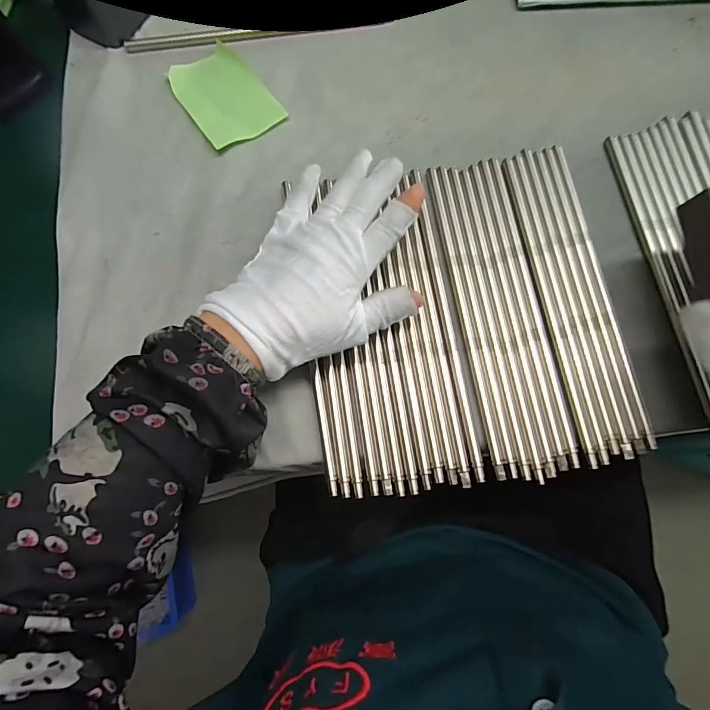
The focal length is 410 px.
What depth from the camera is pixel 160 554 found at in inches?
8.47

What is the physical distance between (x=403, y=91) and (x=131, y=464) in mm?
340

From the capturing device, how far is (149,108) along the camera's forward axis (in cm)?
33.7

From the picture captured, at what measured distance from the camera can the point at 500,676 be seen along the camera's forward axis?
177mm

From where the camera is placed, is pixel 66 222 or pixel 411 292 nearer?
pixel 411 292

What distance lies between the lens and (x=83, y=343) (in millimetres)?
286

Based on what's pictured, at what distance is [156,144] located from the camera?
12.98 inches

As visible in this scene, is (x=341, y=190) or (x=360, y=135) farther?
(x=360, y=135)

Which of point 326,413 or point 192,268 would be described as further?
point 192,268

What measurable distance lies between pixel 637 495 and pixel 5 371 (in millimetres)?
611

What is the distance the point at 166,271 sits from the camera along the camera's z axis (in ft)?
0.99

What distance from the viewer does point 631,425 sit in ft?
0.86

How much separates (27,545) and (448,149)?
0.35m

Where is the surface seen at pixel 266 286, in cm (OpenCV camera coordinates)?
(-5.1, -3.9, 23.8)

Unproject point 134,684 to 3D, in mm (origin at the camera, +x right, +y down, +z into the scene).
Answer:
(-444, 664, 834)

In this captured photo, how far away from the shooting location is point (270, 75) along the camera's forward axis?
342mm

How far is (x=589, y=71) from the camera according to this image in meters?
0.34

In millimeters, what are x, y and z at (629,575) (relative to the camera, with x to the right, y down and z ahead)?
(273, 219, 411)

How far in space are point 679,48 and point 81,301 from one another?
51.7 cm

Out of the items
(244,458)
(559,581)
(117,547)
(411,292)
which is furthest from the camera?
(559,581)

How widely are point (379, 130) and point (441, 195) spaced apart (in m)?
0.08

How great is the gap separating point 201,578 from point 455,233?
3.261 ft

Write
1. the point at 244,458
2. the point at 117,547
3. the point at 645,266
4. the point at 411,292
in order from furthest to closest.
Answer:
the point at 645,266 > the point at 411,292 > the point at 244,458 > the point at 117,547
